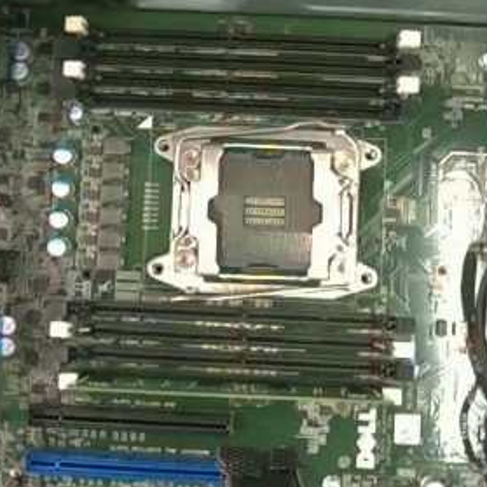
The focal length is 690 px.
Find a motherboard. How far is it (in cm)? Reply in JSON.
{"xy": [187, 231], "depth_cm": 31.3}
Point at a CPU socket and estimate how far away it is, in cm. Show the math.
Location: (266, 199)
Opposite edges: (171, 207), (356, 213)
Span in pixels = sqrt((356 - 171)^2 + (213 - 207)^2) = 185 px
Actual span: about 8.4 cm
Distance from the camera = focal length * actual span / span in pixels = 690 * 8.4 / 185 = 31.3 cm
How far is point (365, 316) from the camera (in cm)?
31.0
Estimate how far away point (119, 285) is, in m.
0.315
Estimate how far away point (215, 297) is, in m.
0.312
